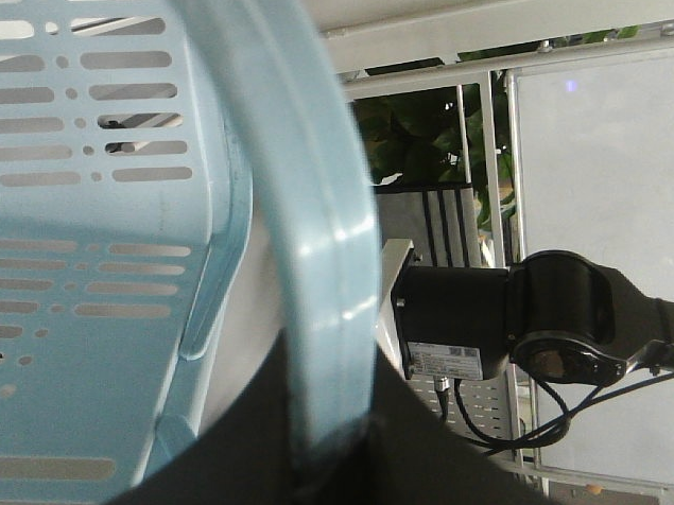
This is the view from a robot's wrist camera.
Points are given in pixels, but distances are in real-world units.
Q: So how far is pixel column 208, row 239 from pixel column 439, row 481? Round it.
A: 10 inches.
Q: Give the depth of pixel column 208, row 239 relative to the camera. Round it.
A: 12 inches.
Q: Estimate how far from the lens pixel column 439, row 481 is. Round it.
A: 3 inches.
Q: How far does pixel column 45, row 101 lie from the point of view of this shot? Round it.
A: 10 inches.
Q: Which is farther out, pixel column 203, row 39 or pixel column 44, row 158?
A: Pixel column 44, row 158.
